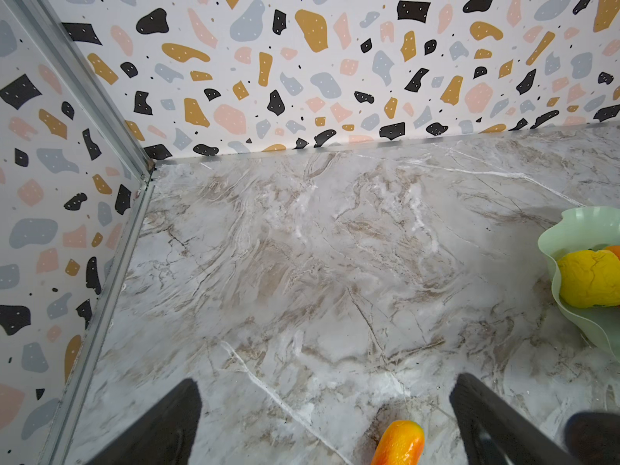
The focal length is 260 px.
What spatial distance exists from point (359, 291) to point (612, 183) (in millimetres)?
517

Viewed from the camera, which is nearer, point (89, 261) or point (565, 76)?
point (89, 261)

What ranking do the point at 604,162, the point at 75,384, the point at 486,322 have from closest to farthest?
the point at 486,322
the point at 75,384
the point at 604,162

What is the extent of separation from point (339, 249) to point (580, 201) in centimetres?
43.5

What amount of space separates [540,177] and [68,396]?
32.02 inches

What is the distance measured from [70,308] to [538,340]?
0.636 m

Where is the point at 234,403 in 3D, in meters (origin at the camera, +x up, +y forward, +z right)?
(-0.183, 0.297, -0.085)

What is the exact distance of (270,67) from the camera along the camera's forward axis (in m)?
0.458

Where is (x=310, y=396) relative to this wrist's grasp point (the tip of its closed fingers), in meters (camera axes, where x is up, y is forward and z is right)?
(-0.123, 0.203, -0.004)

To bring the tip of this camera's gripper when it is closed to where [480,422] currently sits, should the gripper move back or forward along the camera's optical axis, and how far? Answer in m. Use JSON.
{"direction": "back", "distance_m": 0.018}

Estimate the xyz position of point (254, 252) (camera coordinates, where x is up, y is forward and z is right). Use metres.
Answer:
(-0.030, 0.411, -0.085)

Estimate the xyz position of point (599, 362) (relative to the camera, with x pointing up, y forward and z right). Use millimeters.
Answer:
(-148, 289, 354)

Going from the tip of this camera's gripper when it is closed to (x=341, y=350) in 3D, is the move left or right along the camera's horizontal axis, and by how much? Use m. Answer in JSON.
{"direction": "right", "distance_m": 0.036}

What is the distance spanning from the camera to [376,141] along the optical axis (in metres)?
0.575

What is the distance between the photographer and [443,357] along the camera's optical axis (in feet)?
1.004

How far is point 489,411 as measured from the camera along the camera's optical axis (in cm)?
7.0

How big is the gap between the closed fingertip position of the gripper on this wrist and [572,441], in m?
0.176

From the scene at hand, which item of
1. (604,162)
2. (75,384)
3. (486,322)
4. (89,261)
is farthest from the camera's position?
(604,162)

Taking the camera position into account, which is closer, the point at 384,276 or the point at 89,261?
the point at 384,276

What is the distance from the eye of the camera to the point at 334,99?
0.505 meters

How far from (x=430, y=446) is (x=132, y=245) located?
0.487 meters

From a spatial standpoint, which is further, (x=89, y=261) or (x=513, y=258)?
(x=89, y=261)

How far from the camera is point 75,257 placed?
40.9cm

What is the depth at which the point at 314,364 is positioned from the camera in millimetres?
313

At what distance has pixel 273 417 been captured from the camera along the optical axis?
28.6 cm

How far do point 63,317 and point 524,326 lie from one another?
24.54 inches

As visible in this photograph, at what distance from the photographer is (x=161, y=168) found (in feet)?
1.751
